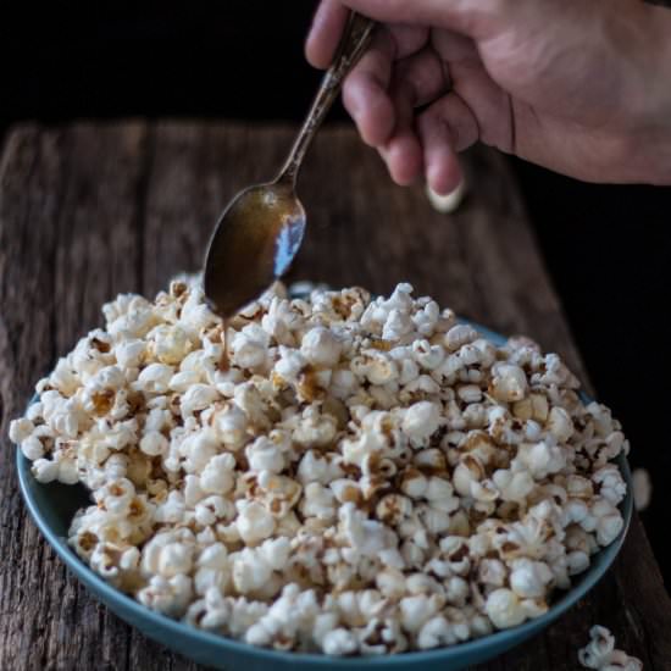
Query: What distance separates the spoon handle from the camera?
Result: Approximately 65.2 cm.
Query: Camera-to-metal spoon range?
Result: Approximately 64.7 cm.
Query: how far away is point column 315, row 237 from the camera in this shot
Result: Approximately 85.3 cm.
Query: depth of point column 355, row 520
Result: Approximately 52.9 cm.
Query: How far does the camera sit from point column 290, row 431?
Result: Approximately 55.1 cm.
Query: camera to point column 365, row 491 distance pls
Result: Approximately 53.4 cm.
